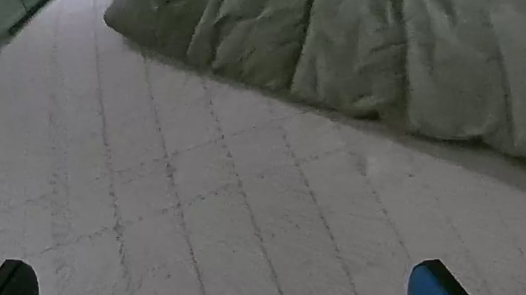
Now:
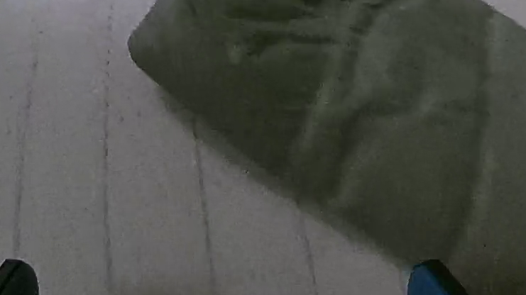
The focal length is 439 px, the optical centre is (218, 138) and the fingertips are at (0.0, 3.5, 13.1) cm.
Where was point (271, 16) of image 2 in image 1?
out of view
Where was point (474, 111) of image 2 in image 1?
[302, 11]
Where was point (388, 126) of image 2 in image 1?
[239, 25]
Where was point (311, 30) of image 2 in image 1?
out of view
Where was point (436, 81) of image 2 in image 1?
[272, 2]
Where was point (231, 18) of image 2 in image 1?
out of view
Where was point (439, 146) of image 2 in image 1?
[273, 29]
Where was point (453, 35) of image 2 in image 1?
out of view
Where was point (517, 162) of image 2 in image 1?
[333, 30]
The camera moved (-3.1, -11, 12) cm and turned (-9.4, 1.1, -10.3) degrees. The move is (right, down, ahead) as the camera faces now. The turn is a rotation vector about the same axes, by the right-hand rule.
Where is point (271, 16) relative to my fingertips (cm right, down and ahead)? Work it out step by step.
Same point in image 1: out of view, so can't triangulate
Depth ≈ 14.6 cm
Right of the camera = (x − centre x) × depth ÷ focal length = (271 − 218) × 14.6 ÷ 439 = 1.8 cm
Down from the camera = (y − centre y) × depth ÷ focal length = (16 − 138) × 14.6 ÷ 439 = -4.1 cm
Offset = (right, down, depth) − fingertips = (1.8, -4.1, 14.6) − (0.0, 3.5, 13.1) = (1.8, -7.6, 1.5) cm
If I closed now, would that point be between the fingertips? no
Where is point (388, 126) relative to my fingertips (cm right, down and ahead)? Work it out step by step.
Same point in image 1: (239, 25)
Lens distortion: small
With the camera's turn undone = (239, 25) rotated by (9.4, -1.1, 10.3) degrees = (259, -50)
Parallax in y = -50 − 126 = -176 px
Pixels from centre = -50 − 138 = -188 px
Depth = (focal length × move down − pixels from centre × move ahead) ÷ parallax = (439 × (-11) − (-188) × 12) ÷ (-176) = (-4829 − (-2256)) ÷ (-176) = -2573 ÷ (-176) = 14.6 cm
Right of the camera ≈ 6.0 cm
Down from the camera ≈ -0.4 cm
Offset = (right, down, depth) − fingertips = (6.0, -0.4, 14.6) − (0.0, 3.5, 13.1) = (6.0, -3.9, 1.5) cm
If I closed now, would that point be between the fingertips? no
